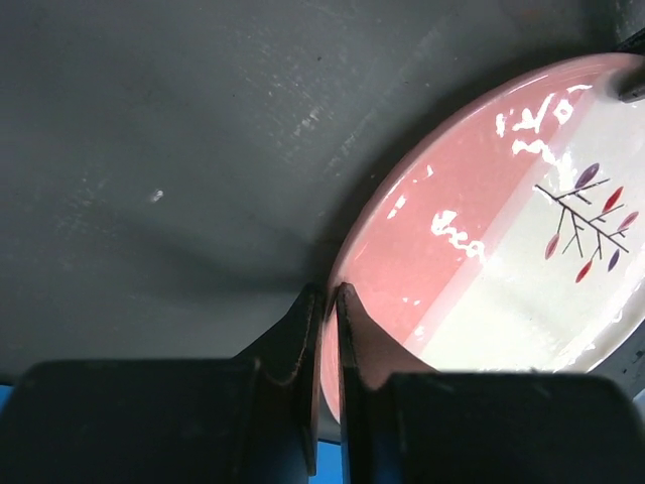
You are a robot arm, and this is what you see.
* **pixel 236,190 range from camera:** 0.122 m
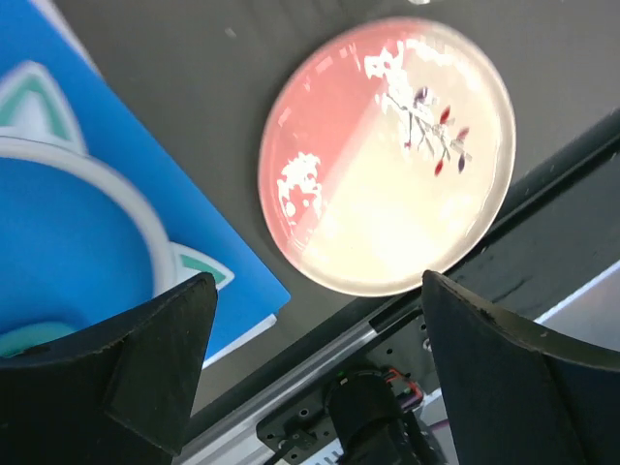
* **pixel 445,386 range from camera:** 0.121 m
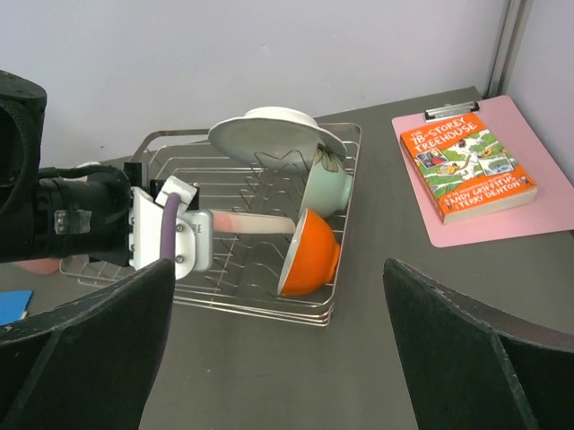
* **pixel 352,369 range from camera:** 0.430 m
